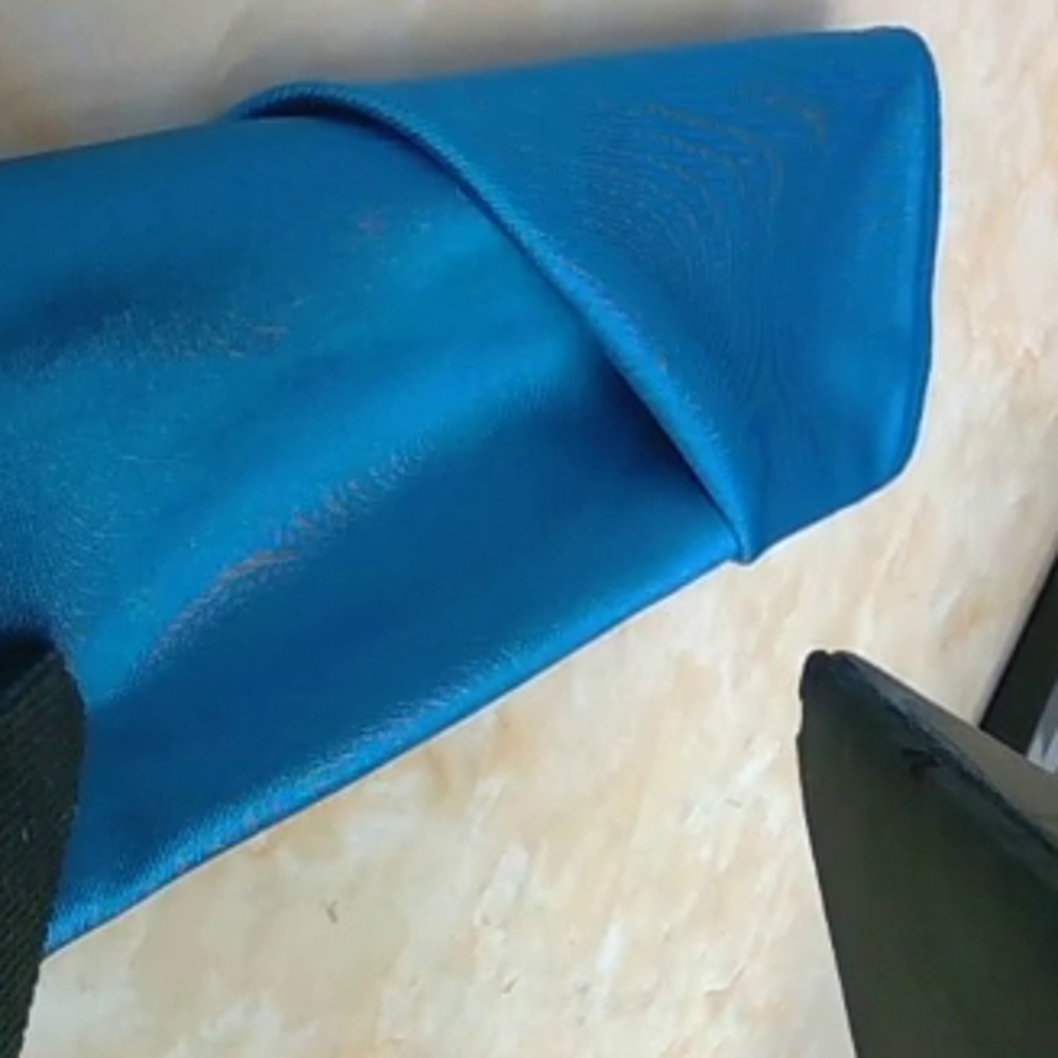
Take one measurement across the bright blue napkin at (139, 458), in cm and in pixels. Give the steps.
True span ~ 7.4 cm
Endpoints: (74, 153), (222, 846)
Apparent span = sqrt((222 - 74)**2 + (846 - 153)**2) = 709 px
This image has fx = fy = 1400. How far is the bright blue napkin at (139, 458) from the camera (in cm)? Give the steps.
Depth = focal length * true span / apparent span = 1400 * 7.4 / 709 = 14.6 cm
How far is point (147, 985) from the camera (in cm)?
18.5
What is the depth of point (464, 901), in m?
0.250
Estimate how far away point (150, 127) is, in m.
0.146
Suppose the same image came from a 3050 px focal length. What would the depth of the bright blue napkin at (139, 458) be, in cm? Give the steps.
Depth = focal length * true span / apparent span = 3050 * 7.4 / 709 = 31.8 cm
